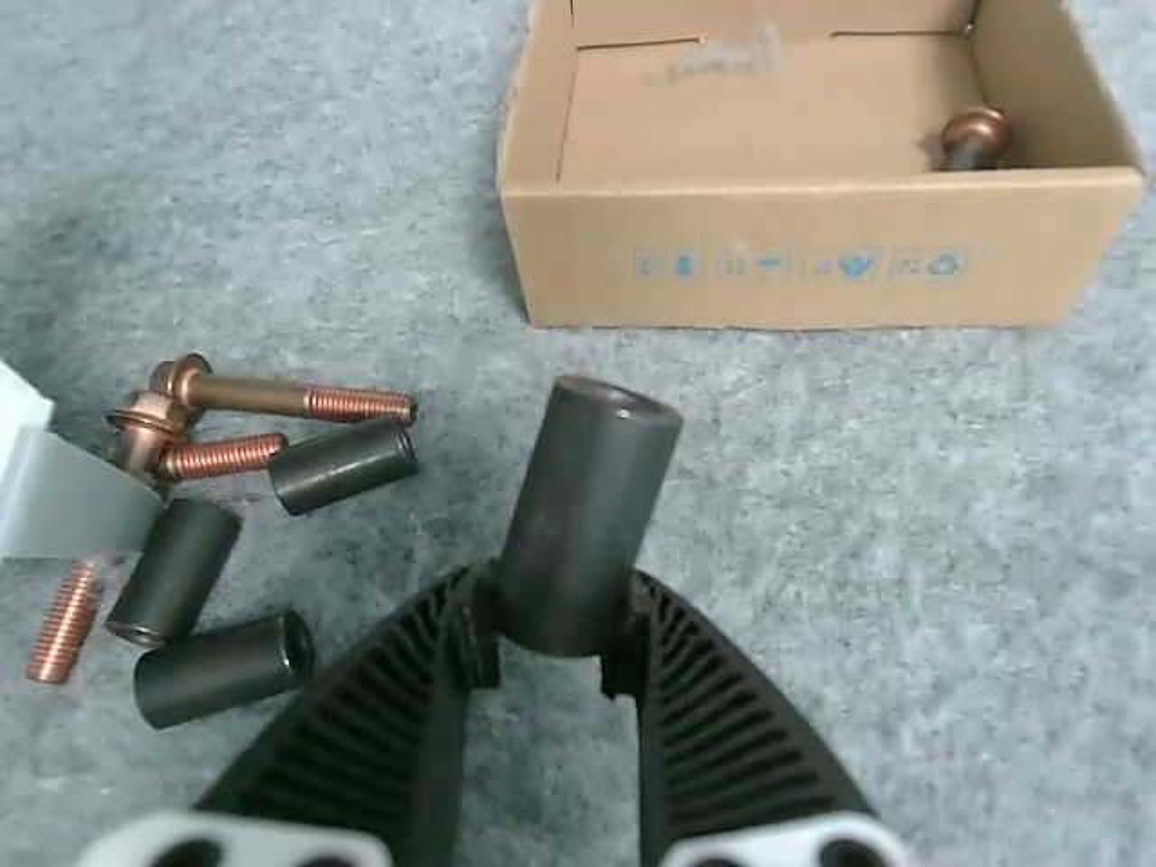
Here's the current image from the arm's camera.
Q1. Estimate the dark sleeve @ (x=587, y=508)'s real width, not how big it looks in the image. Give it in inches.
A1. About 0.7 in across.

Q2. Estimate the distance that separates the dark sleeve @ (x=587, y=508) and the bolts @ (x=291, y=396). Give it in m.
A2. Close to 0.145 m.

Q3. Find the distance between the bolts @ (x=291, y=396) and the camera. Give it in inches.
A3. Close to 8.9 in.

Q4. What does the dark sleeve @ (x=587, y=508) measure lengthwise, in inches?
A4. Probably 1.5 in.

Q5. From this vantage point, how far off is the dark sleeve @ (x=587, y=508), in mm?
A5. The dark sleeve @ (x=587, y=508) sits about 111 mm away.

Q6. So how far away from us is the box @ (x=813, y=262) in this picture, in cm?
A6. About 21.5 cm.

